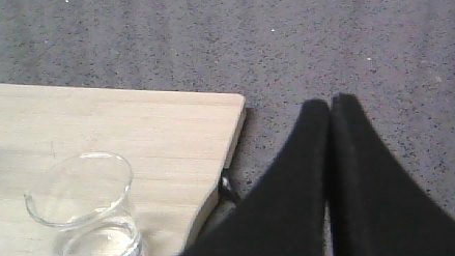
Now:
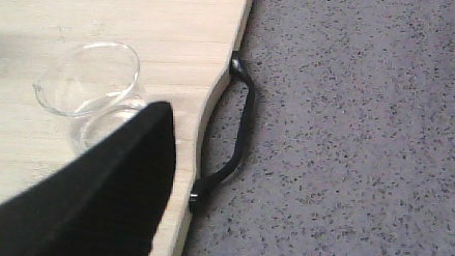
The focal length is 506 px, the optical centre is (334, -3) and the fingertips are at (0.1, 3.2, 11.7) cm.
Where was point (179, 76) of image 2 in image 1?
[168, 193]
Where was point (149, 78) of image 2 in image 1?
[137, 194]
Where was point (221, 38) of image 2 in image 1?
[212, 155]
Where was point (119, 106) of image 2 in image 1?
[105, 222]
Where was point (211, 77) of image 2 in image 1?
[200, 194]
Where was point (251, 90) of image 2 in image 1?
[239, 210]
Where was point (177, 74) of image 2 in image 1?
[166, 190]
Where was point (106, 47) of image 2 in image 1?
[99, 158]
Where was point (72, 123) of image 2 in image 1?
[56, 239]
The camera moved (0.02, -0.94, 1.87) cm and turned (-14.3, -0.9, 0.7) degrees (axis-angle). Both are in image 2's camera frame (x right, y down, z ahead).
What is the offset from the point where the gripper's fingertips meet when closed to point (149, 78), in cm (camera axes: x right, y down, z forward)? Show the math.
Match in image 1: (137, 194)
Lens distortion: small
Without the rotation = (137, 194) rotated by (14.3, 0.9, -0.7) degrees = (159, 60)
Shift in y = 60 - 78 = -18 px
Pixels from centre = 60 - (-3) = 63 px
Depth = (focal length · move down - pixels from centre · move ahead) / shift = (506 · (-0.94) - 63 · 1.87) / (-18) = (-475.64 - 117.81) / (-18) = -593.45 / (-18) = 33.0 cm
Right of the camera = (x - centre x) · depth / focal length = (149 - 334) · 33.0 / 506 = -12.1 cm
Down from the camera = (y - centre y) · depth / focal length = (78 - (-3)) · 33.0 / 506 = 5.3 cm
From the fingertips = (right, down, depth) - fingertips = (-12.1, 5.3, 33.0) - (0.1, 3.2, 11.7) = (-12.2, 2.1, 21.3) cm
Is that point where the fingertips would close? no
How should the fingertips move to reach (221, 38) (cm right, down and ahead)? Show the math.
Match in image 1: (212, 155)
Lens distortion: small, but there's too little parallax to triangulate reliably
Depth ≈ 36.4 cm
Right of the camera = (x - centre x) · depth / focal length = (221 - 334) · 36.4 / 506 = -8.1 cm
Down from the camera = (y - centre y) · depth / focal length = (38 - (-3)) · 36.4 / 506 = 2.9 cm
From the fingertips = (right, down, depth) - fingertips = (-8.1, 2.9, 36.4) - (0.1, 3.2, 11.7) = (-8.2, -0.3, 24.7) cm
Is that point where the fingertips would close? no
